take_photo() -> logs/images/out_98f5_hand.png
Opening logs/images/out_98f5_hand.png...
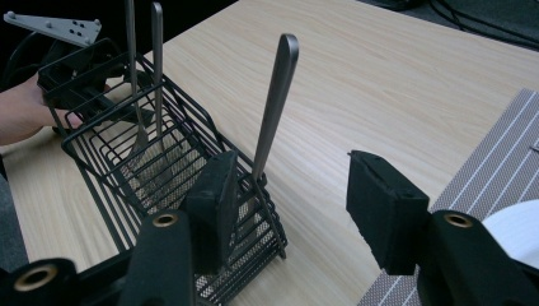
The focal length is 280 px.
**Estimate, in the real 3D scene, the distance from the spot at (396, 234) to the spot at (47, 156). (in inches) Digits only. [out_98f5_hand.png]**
18.0

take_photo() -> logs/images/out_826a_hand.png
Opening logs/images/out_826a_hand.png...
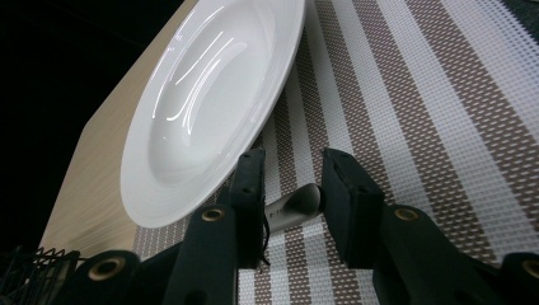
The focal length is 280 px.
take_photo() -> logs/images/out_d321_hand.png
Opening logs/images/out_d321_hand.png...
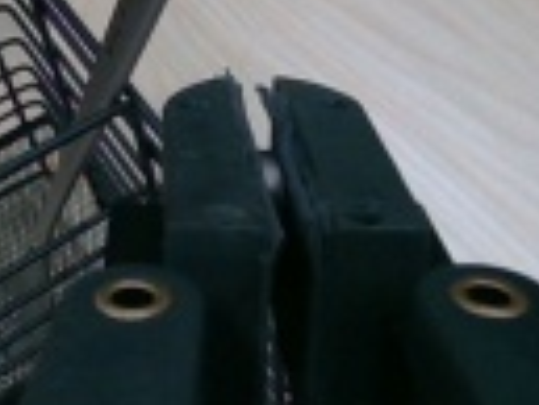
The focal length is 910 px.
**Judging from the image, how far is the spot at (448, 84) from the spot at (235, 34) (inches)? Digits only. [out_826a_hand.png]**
7.1

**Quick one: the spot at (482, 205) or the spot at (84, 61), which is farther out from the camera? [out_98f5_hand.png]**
spot at (84, 61)

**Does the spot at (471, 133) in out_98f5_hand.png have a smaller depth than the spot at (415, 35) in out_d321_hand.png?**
yes

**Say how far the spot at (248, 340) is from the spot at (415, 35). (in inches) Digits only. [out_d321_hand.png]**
12.8

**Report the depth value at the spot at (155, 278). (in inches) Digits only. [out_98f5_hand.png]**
2.0

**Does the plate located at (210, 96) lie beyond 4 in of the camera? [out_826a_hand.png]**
yes

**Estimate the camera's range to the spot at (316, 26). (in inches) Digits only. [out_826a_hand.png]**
7.2

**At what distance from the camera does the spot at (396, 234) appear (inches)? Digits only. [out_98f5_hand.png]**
2.8

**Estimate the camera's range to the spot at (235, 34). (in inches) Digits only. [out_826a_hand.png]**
9.4

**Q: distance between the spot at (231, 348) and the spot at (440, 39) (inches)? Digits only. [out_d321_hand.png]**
12.9

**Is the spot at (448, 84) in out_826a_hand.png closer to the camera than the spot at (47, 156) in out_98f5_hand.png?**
yes

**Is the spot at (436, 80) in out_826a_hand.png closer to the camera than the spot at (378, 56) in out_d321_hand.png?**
yes

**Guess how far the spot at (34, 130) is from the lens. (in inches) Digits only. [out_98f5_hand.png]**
14.1

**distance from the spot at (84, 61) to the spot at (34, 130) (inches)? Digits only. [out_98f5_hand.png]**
4.9

